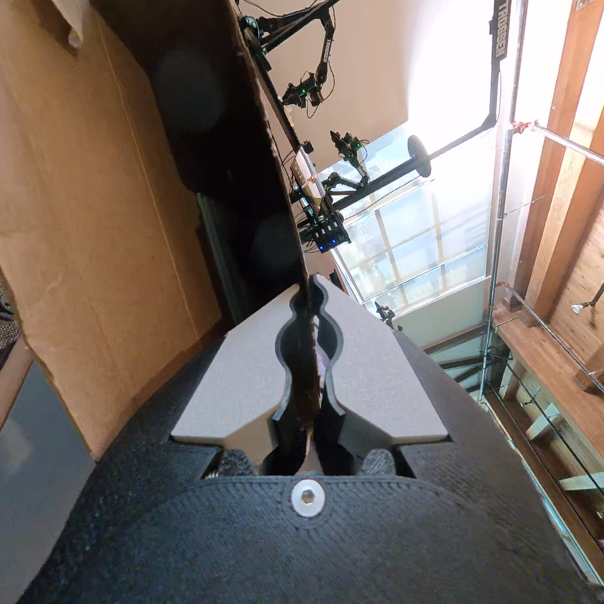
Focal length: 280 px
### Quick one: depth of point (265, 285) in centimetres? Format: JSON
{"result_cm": 17.1}

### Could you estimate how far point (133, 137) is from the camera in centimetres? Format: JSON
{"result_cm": 13.4}

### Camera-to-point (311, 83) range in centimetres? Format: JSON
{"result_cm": 159.8}

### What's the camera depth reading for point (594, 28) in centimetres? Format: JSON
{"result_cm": 218.7}

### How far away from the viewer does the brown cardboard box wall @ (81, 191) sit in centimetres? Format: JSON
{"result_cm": 10.3}

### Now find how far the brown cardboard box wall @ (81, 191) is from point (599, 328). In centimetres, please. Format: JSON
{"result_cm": 550.3}

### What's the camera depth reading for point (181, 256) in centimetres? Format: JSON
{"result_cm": 14.5}

